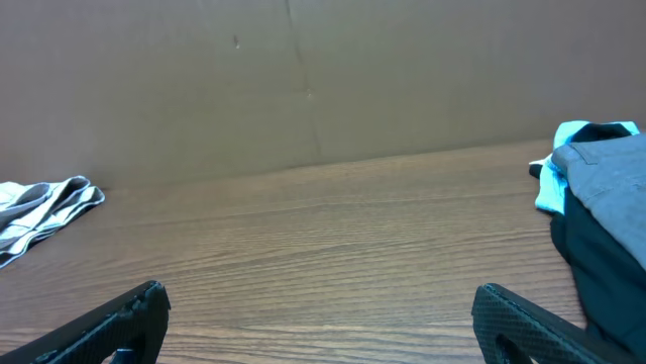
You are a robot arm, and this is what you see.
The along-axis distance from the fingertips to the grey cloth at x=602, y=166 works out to 27.5cm.
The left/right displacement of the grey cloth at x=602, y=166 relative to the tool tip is 32.1cm to the right.
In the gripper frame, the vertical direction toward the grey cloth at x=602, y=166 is down.
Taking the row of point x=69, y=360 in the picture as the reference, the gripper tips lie above it.
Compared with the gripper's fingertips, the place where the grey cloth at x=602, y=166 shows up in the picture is higher.
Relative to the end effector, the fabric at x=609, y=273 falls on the right.
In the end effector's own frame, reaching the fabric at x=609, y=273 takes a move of 24.3cm to the right, 11.3cm down and 14.6cm forward.
